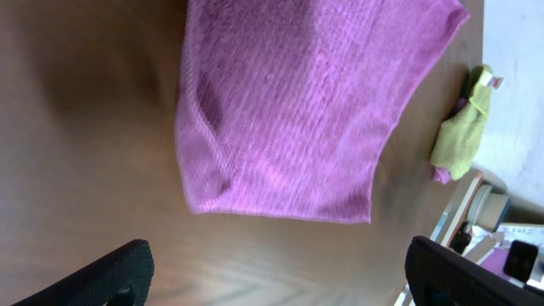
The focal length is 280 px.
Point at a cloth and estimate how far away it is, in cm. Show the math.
Pixel: (461, 128)
Edges: (448, 170), (482, 65)
Apparent size = √((482 − 448)² + (170 − 65)²) = 110 px
Real size ≈ 20.3 cm
Depth = focal length × real size ÷ apparent size = 280 × 20.3 ÷ 110 = 51.7 cm
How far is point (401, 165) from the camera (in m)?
0.44
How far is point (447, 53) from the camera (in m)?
0.41
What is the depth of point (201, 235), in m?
0.21
